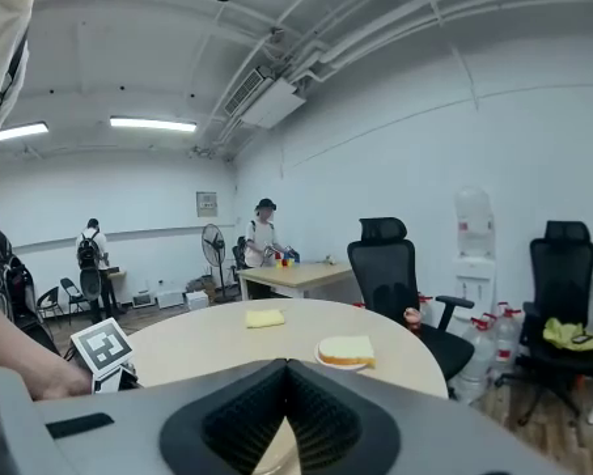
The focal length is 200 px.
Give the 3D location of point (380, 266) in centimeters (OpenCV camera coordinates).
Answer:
(49.9, 16.2, 113.0)

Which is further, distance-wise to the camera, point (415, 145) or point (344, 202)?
point (344, 202)

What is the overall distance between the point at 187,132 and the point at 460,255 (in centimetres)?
427.3

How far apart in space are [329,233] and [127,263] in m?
3.636

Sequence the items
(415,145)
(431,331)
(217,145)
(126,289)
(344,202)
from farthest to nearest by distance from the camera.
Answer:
(217,145)
(126,289)
(344,202)
(415,145)
(431,331)

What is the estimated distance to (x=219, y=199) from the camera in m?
4.187

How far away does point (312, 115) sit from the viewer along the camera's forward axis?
2.524 m

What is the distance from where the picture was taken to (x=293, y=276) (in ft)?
4.795

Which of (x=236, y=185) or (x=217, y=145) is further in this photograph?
(x=236, y=185)

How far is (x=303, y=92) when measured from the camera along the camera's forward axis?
2200mm

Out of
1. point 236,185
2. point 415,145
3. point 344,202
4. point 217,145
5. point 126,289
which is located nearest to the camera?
point 415,145

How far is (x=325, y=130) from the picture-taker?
92.79 inches

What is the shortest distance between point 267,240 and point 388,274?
60.92 inches

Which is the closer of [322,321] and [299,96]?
[322,321]

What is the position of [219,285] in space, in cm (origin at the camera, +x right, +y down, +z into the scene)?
(-166.6, 101.9, 400.4)

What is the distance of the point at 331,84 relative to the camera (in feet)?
7.337

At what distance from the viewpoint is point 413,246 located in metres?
1.213

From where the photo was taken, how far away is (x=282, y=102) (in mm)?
2294

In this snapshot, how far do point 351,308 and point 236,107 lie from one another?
2.729 meters

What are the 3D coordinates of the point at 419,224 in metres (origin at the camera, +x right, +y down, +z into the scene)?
(1.030, -0.132, 1.546)

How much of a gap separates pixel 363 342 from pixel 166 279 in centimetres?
410.7

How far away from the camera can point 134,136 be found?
9.207ft

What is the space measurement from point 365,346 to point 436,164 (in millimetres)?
1638
